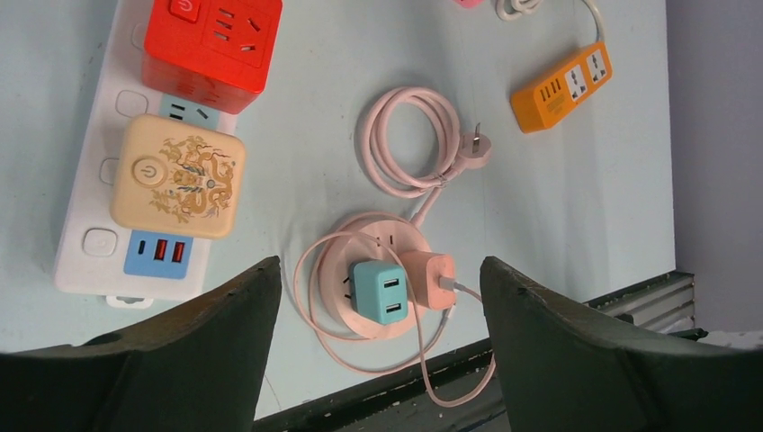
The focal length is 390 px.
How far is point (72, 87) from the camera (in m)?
0.24
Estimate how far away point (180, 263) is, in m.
0.24
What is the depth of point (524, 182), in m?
0.45
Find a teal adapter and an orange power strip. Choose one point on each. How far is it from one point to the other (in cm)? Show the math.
Teal adapter: at (377, 276), depth ≈ 27.0 cm
Orange power strip: at (565, 85), depth ≈ 43.7 cm
Difference in the image plane ≈ 28.4 cm
Depth difference = 43.7 − 27.0 = 16.7 cm
Distance = √(difference in the image plane² + depth difference²) = √(28.4² + 16.7²) = 32.9 cm
